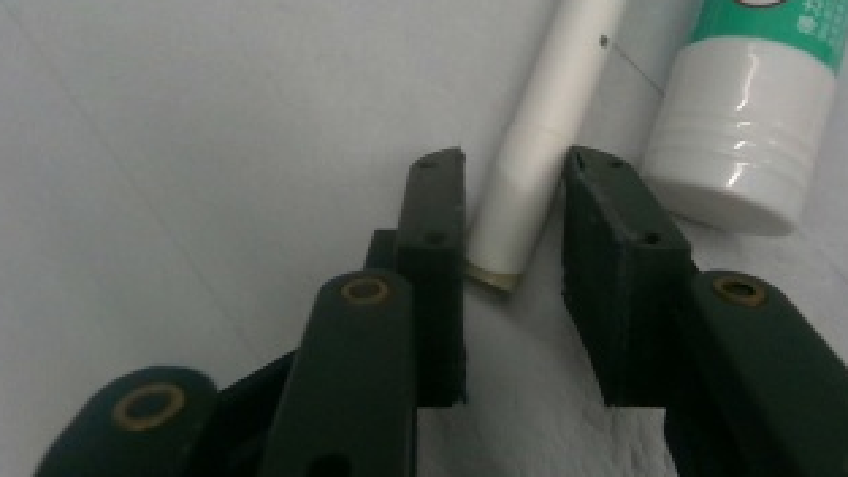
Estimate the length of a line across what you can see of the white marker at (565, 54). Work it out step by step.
Real size ≈ 1.3 cm
Endpoints: (542, 45), (602, 69)
Size in the image = √((602 - 542)² + (69 - 45)²) = 65 px
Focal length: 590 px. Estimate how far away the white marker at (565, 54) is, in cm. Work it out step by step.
Depth = focal length · real size / size in the image = 590 · 1.3 / 65 = 11.8 cm
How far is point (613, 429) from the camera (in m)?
0.105
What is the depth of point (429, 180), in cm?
8.9
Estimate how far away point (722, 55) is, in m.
0.096
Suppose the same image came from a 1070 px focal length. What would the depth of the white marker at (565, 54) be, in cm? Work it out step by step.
Depth = focal length · real size / size in the image = 1070 · 1.3 / 65 = 21.4 cm
